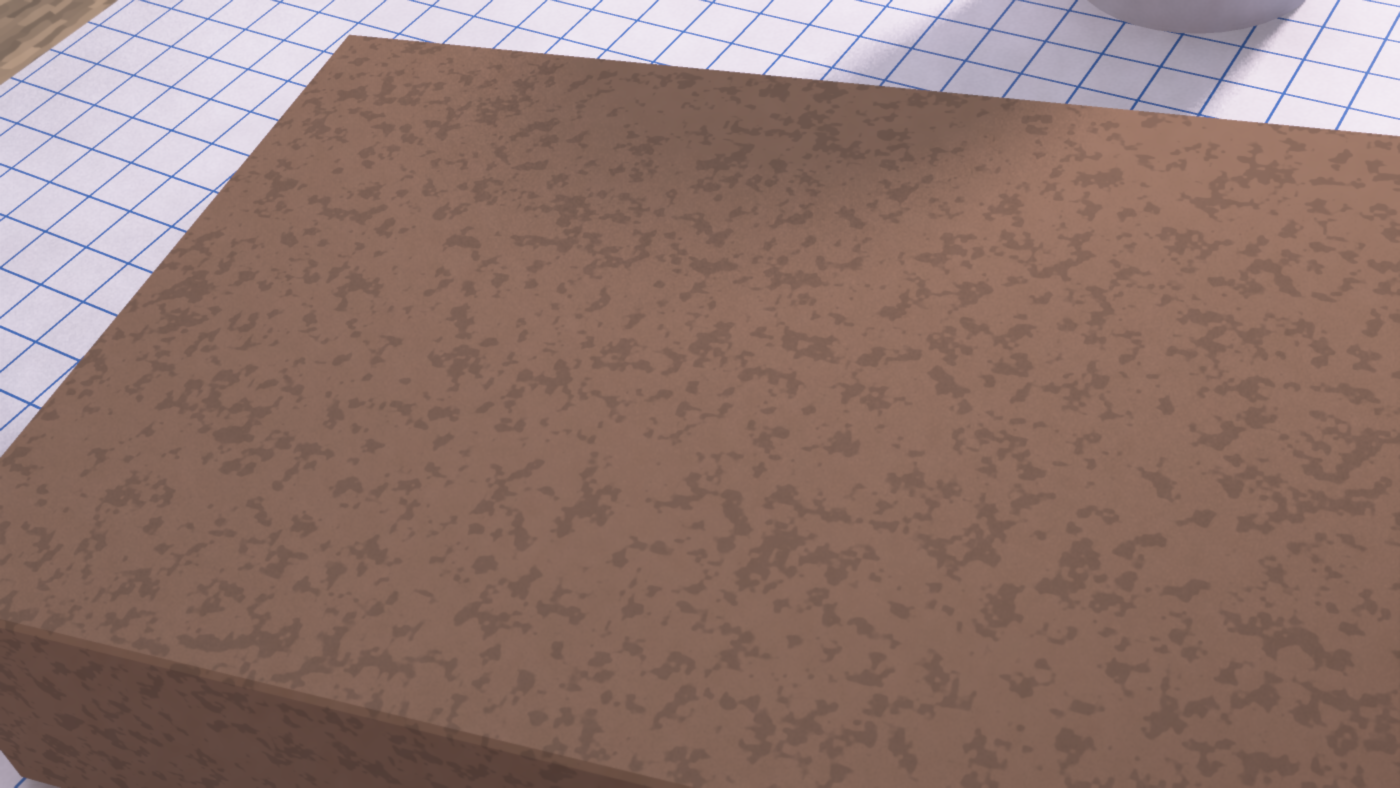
pixel (x=821, y=676) vs pixel (x=481, y=256) farther = pixel (x=481, y=256)
Distance (pixel (x=840, y=773), pixel (x=821, y=482)) = 4.3 cm
sensor-to-pixel (x=639, y=658) distance = 19.6 cm
